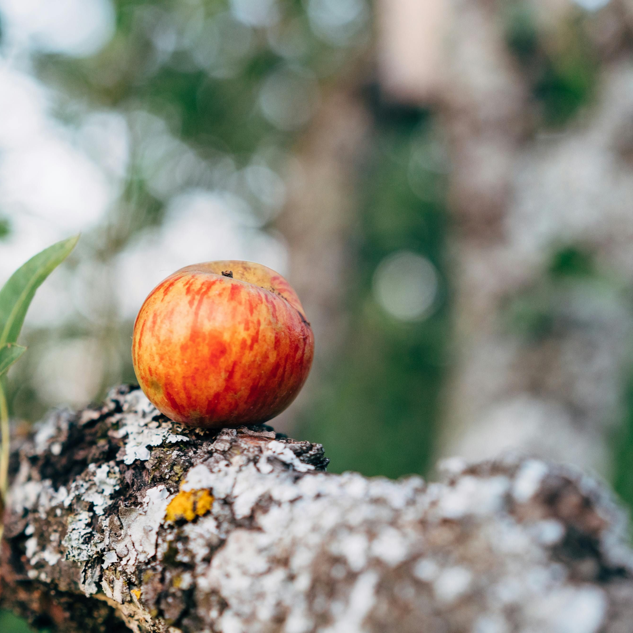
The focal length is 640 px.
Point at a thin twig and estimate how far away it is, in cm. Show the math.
Pixel: (4, 438)
Endpoints: (0, 379), (4, 494)
Apparent size = √((4 − 0)² + (494 − 379)²) = 115 px
Real size ≈ 4.3 cm
Depth = focal length × real size ÷ apparent size = 640 × 4.3 ÷ 115 = 23.9 cm
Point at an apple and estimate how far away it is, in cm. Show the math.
Pixel: (221, 345)
Endpoints: (134, 359), (310, 330)
Apparent size = √((310 − 134)² + (359 − 330)²) = 178 px
Real size ≈ 6.1 cm
Depth = focal length × real size ÷ apparent size = 640 × 6.1 ÷ 178 = 21.9 cm
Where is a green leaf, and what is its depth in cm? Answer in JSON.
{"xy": [21, 297], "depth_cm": 22.5}
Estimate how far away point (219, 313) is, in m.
0.217
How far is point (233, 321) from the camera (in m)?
0.215
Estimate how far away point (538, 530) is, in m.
0.147
